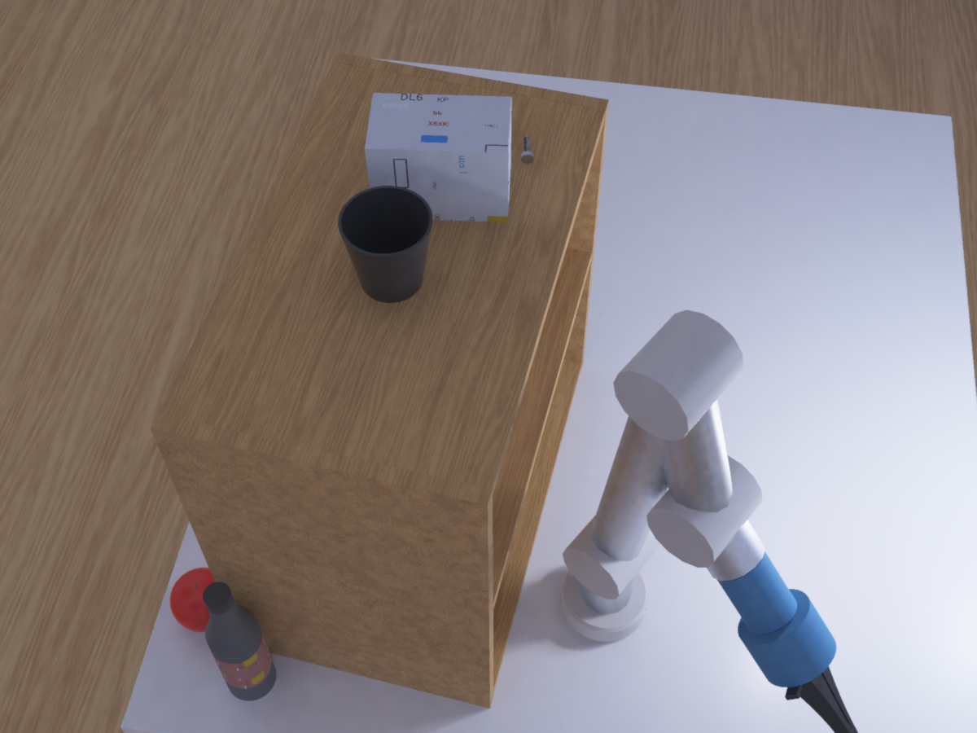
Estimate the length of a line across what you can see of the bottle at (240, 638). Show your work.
Actual size ≈ 5.9 cm
Edges: (211, 651), (261, 629)
Size in pixels = √((261 - 211)² + (651 - 629)²) = 55 px
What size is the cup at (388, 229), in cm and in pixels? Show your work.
Actual size ≈ 10.8 cm
Edges: (372, 188), (414, 293)
Size in pixels = √((414 - 372)² + (293 - 188)²) = 113 px
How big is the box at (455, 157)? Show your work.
Actual size ≈ 13.9 cm
Edges: (365, 155), (509, 159)
Size in pixels = √((509 - 365)² + (159 - 155)²) = 144 px
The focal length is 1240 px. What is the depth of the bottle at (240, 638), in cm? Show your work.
Depth = focal length · actual size / size in pixels = 1240 · 5.9 / 55 = 133.0 cm
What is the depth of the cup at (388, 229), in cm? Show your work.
Depth = focal length · actual size / size in pixels = 1240 · 10.8 / 113 = 118.5 cm
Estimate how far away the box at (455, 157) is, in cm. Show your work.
Depth = focal length · actual size / size in pixels = 1240 · 13.9 / 144 = 119.7 cm
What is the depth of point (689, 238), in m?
1.911
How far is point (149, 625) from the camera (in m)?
2.437
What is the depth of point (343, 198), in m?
1.290
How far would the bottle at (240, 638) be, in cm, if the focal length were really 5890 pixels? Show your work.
Depth = focal length · actual size / size in pixels = 5890 · 5.9 / 55 = 631.8 cm
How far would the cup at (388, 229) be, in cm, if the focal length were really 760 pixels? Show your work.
Depth = focal length · actual size / size in pixels = 760 · 10.8 / 113 = 72.6 cm
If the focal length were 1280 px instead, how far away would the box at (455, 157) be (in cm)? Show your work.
Depth = focal length · actual size / size in pixels = 1280 · 13.9 / 144 = 123.6 cm
